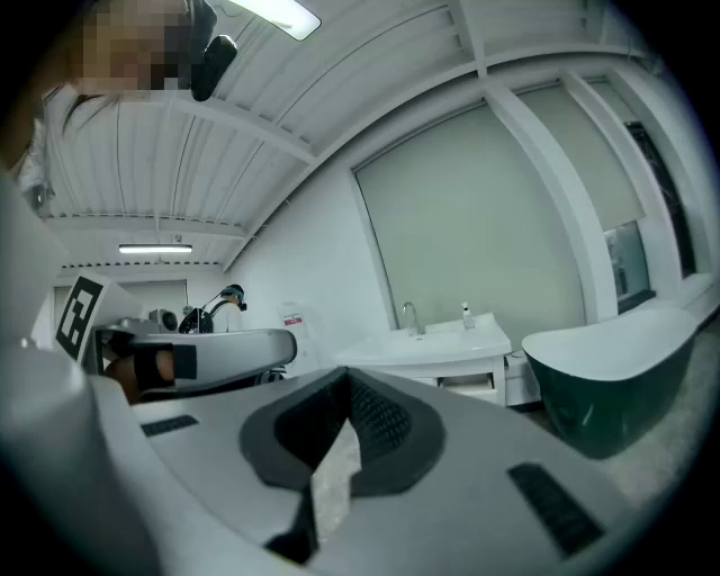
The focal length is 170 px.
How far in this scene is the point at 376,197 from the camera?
148.2cm

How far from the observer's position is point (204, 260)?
9.839 ft

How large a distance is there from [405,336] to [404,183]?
4.164 feet

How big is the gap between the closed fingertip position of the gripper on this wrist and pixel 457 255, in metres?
1.310

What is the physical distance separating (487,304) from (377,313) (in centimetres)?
84.2

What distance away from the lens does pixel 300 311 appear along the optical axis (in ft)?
6.100

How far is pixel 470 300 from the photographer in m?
1.102

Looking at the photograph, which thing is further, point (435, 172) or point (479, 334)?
point (435, 172)

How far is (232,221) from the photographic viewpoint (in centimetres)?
216.6

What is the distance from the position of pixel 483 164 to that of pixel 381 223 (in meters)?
0.969

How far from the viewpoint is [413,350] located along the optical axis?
0.826 m

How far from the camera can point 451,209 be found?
44.47 inches

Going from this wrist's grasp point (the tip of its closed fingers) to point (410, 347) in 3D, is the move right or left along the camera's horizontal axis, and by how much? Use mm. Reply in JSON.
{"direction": "right", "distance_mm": 309}

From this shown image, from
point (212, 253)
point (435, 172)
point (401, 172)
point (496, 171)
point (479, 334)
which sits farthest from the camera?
point (212, 253)

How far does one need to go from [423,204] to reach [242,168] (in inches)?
73.43

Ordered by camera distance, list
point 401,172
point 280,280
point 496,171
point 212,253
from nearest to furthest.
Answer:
point 496,171, point 401,172, point 280,280, point 212,253

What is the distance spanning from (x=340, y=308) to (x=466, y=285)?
1.090m

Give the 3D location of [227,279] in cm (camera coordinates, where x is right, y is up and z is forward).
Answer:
(-310.6, 18.5, 352.2)

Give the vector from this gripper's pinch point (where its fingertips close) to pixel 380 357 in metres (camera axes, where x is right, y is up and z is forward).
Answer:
(0.134, -0.316, 0.745)

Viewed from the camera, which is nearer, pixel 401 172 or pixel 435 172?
pixel 435 172

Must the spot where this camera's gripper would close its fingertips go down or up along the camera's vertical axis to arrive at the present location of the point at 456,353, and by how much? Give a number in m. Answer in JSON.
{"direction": "down", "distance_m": 0.226}

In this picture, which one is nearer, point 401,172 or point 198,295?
point 401,172

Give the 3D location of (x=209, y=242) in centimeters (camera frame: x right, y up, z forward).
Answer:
(-268.3, 82.0, 248.0)

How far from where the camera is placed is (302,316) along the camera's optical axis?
1824mm

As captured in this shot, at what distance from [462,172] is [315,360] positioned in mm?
2237

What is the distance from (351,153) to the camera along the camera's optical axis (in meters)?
1.413

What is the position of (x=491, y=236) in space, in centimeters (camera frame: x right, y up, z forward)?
(94.8, 35.6, 99.0)
